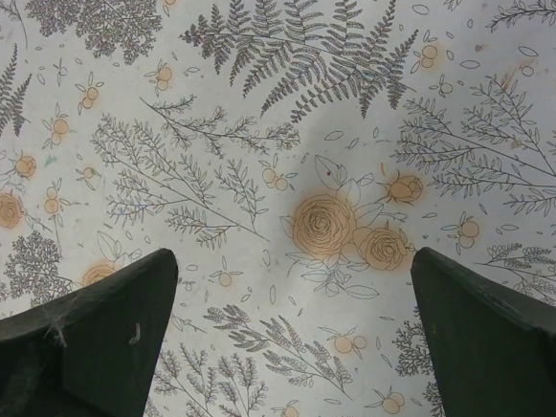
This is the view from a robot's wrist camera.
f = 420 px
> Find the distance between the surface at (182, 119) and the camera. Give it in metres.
0.291 m
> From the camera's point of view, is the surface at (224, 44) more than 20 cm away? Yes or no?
yes
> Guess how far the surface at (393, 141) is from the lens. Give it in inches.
9.9 in
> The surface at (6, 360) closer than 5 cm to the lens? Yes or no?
no
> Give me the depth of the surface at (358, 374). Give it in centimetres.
26.2 cm
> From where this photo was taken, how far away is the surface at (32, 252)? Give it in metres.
0.330 m
